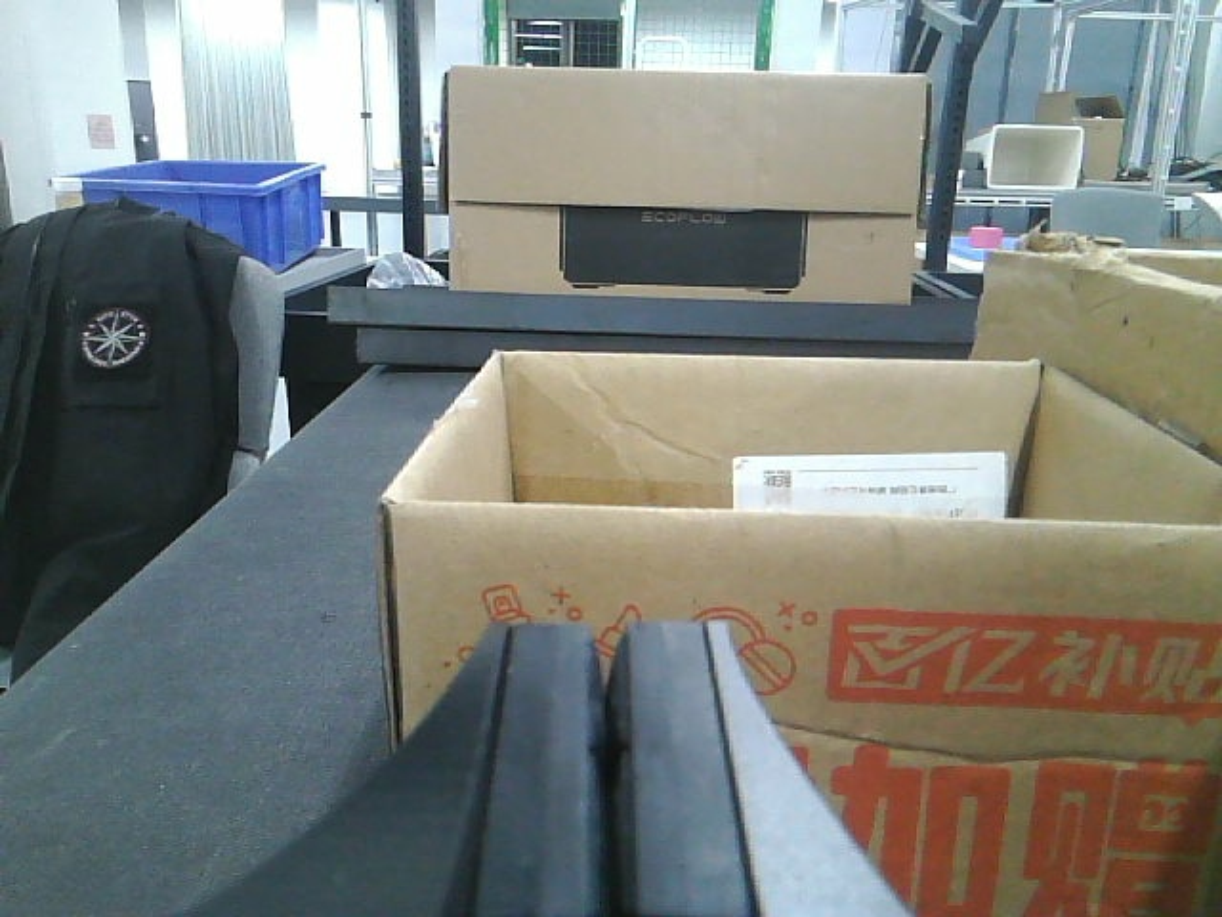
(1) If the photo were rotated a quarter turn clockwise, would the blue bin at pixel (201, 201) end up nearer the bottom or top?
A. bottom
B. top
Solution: B
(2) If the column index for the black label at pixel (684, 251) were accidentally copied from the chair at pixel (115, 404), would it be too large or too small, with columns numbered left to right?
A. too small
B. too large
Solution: A
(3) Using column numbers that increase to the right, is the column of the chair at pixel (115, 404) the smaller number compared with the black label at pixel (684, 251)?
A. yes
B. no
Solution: A
